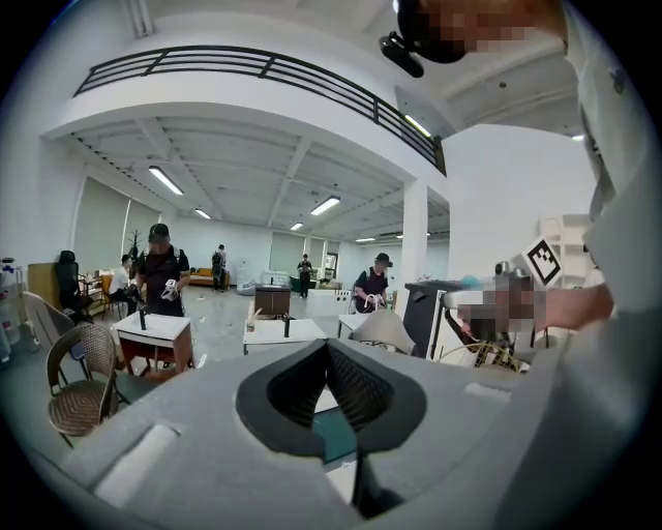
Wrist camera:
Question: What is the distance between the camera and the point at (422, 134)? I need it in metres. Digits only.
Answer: 2.205

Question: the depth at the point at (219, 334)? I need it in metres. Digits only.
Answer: 2.246

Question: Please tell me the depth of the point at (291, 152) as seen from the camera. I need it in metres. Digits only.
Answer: 1.881

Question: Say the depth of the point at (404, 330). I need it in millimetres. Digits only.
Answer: 1077

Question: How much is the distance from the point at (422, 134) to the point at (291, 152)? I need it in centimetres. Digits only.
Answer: 252.2

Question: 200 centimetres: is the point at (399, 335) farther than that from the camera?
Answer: no

